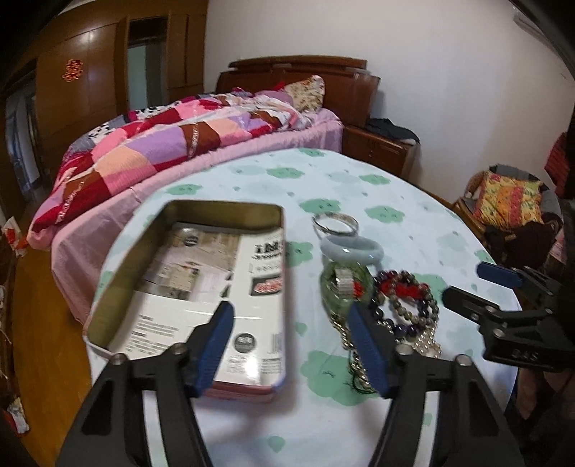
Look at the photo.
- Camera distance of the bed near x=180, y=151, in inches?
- 30.7 inches.
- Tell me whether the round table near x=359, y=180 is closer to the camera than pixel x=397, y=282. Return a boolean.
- False
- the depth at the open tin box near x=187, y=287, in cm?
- 20.4 centimetres.
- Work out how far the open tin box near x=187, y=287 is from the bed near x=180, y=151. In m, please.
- 0.807 metres.
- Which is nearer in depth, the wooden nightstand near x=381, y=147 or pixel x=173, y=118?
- Pixel x=173, y=118.
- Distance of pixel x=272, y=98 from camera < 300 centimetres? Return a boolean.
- True
